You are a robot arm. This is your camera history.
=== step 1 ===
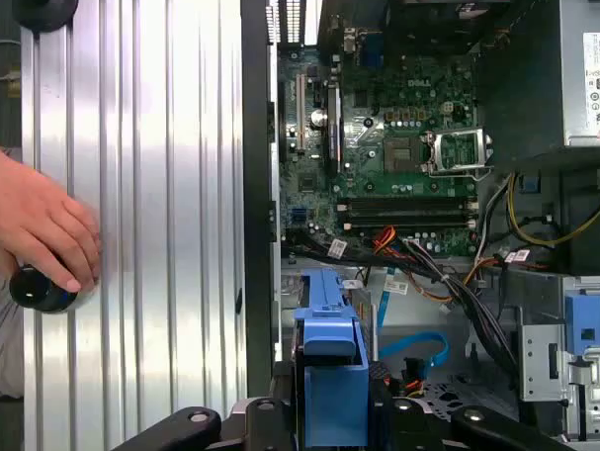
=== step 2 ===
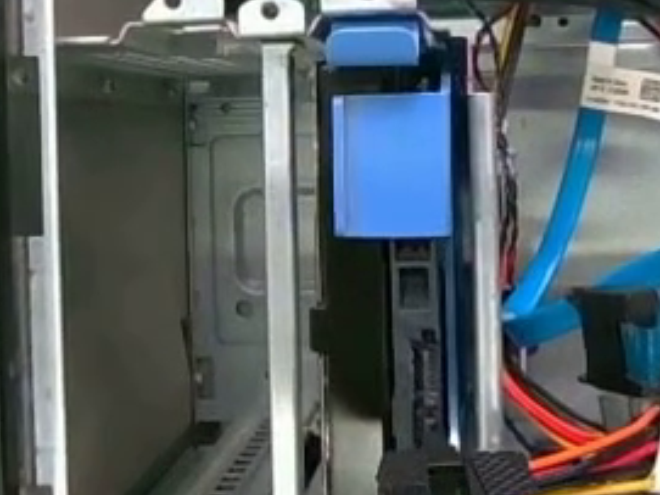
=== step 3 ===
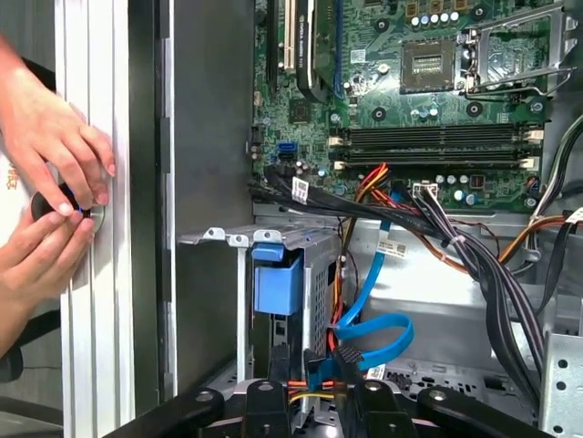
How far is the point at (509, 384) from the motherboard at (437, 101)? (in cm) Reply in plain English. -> approx 24.5 cm
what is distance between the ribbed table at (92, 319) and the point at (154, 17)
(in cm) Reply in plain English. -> Just about 40.7 cm.
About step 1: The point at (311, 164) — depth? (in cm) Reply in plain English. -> Somewhere near 45.3 cm.
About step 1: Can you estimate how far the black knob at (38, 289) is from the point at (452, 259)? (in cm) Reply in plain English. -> Estimated: 45.6 cm.
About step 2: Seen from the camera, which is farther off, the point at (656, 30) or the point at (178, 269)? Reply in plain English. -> The point at (178, 269), it's more distant.
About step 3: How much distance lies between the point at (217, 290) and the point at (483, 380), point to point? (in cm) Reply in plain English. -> Looks like 24.2 cm.
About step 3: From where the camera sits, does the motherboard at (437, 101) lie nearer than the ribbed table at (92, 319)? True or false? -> True.
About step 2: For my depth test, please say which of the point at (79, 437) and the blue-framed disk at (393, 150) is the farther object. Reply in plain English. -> The point at (79, 437), by depth.
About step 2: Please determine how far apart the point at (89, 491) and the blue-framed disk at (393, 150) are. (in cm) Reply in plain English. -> About 11.2 cm.
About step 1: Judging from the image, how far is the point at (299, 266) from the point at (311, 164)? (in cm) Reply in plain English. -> 11.9 cm
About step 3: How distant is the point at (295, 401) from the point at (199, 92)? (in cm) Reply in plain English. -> Estimated: 21.5 cm.
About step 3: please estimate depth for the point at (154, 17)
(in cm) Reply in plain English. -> The camera is 19.9 cm from the point at (154, 17).
